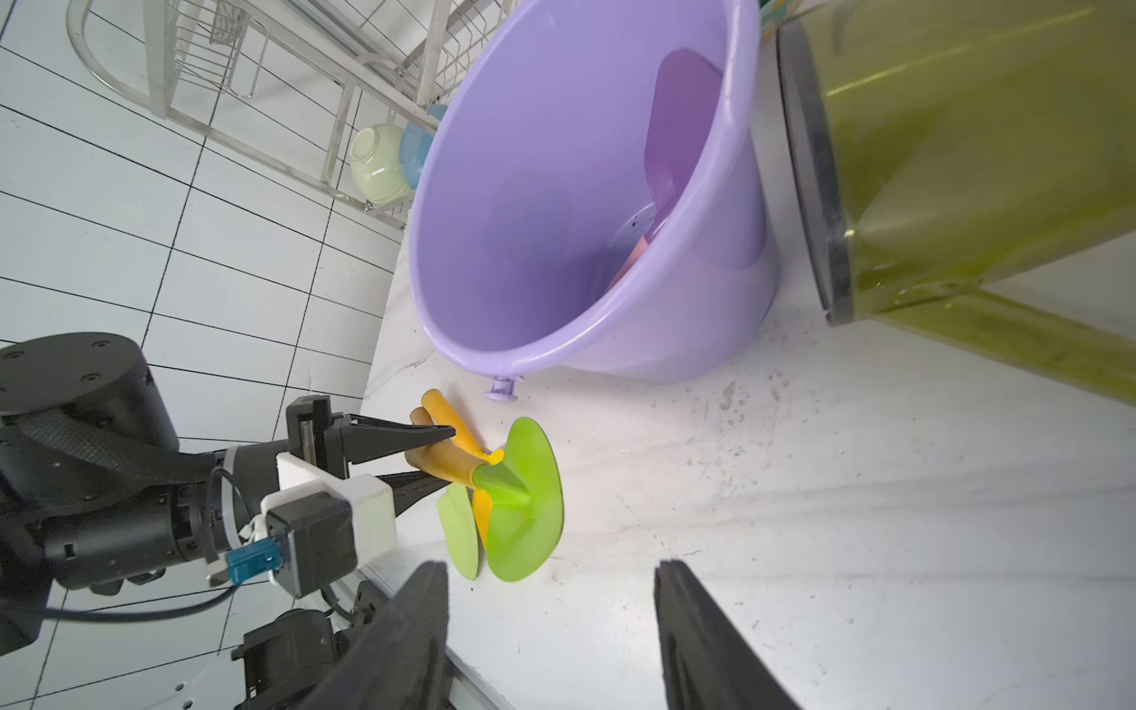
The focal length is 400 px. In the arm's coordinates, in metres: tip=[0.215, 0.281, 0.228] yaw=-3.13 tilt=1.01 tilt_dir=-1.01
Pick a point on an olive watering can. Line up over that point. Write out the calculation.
Olive watering can: at (952, 152)
Where the gripper would land: (772, 539)
Error right in the picture ≈ 0.111 m
Error up in the picture ≈ 0.145 m
Picture right, in the arm's axes = (cos(yaw), sin(yaw)) = (cos(-3.13), sin(-3.13)) = (-1.000, -0.012)
Picture up, in the arm's axes = (-sin(yaw), cos(yaw)) = (0.012, -1.000)
Move = error right × picture right + error up × picture up = 0.111 × (-1.000, -0.012) + 0.145 × (0.012, -1.000) = (-0.109, -0.146) m
New position = tip + move = (0.215, 0.281) + (-0.109, -0.146) = (0.106, 0.135) m
Length of the move = √((-0.109)² + (-0.146)²) = 0.182 m
Already lined up (within 0.02 m)? 0.182 ≥ 0.02, so no
